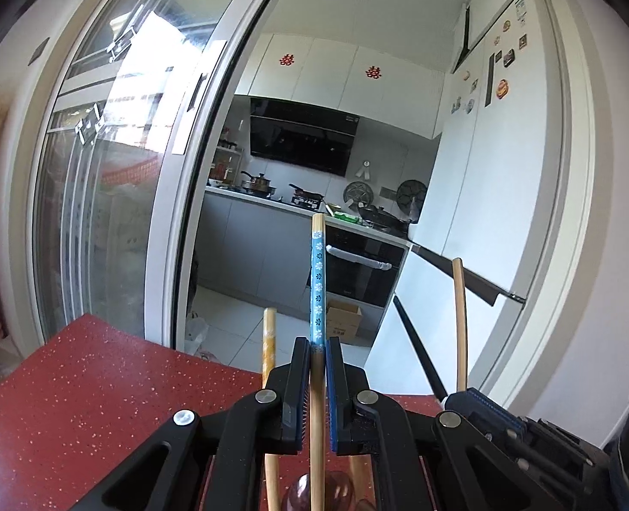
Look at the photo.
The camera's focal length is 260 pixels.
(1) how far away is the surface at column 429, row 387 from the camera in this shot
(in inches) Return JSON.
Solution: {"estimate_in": 23.7}
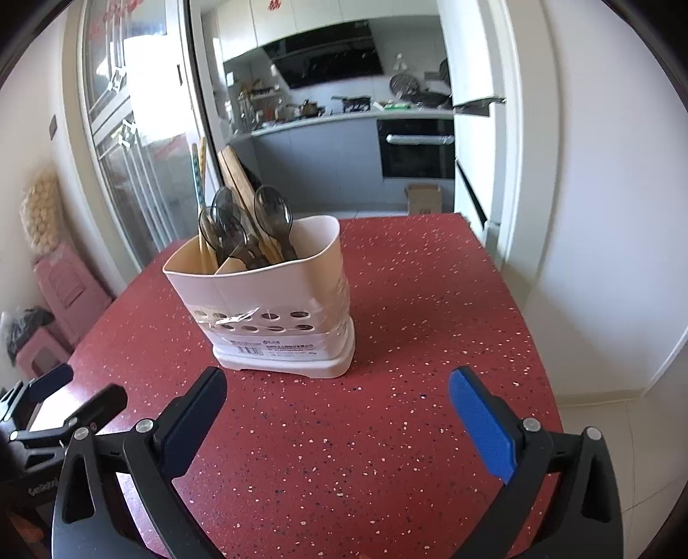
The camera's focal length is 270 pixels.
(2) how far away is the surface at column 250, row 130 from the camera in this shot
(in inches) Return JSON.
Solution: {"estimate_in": 75.3}
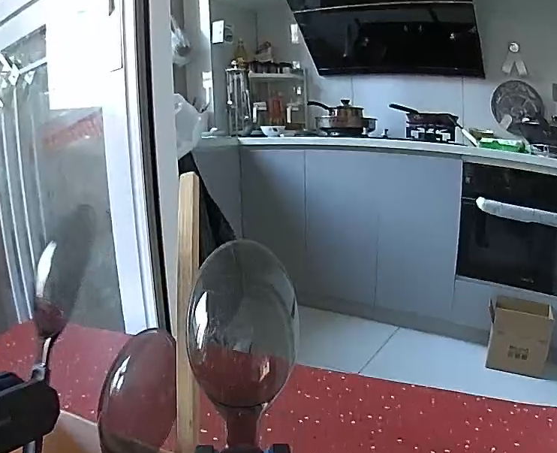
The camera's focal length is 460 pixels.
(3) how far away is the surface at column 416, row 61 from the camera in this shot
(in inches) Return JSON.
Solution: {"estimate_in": 82.3}
